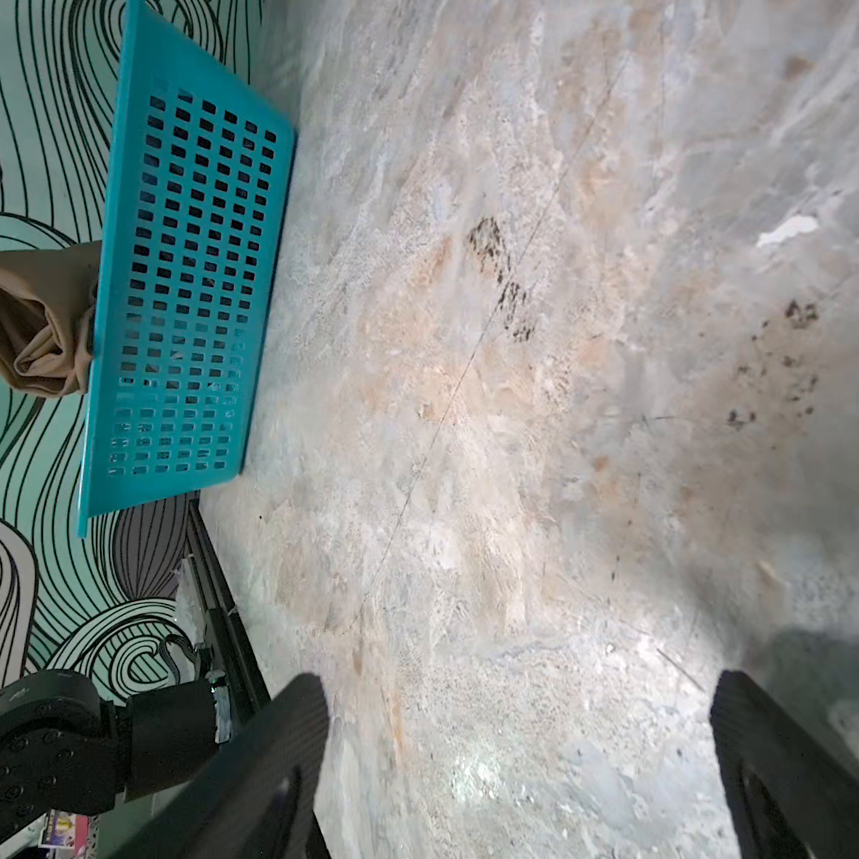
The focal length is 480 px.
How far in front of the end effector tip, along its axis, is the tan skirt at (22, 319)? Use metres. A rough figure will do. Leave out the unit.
0.25
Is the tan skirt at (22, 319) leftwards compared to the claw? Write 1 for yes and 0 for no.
1
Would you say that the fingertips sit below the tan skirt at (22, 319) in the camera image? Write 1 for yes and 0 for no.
1
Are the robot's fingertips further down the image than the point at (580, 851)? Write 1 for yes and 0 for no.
0
